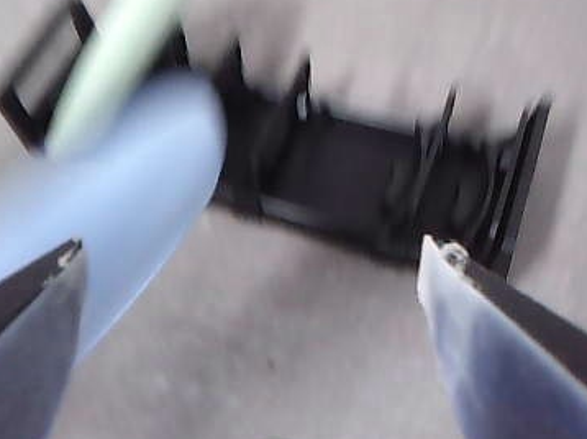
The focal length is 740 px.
Should the TCP slide left or right to align with the green plate at (123, 36)? Format: JSON
Answer:
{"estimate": "left"}
How far forward until the jaws are level with the green plate at (123, 36), in centimetres? A rough figure will do. Format: JSON
Answer:
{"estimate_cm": 36}
